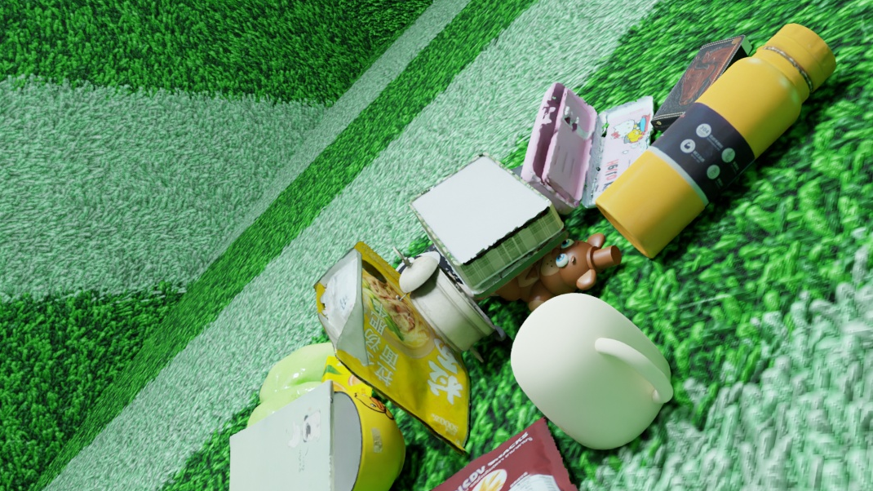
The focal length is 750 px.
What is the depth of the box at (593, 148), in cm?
86.4
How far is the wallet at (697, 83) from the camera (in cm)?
83.4
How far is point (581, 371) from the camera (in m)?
0.512
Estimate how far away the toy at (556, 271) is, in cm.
74.3
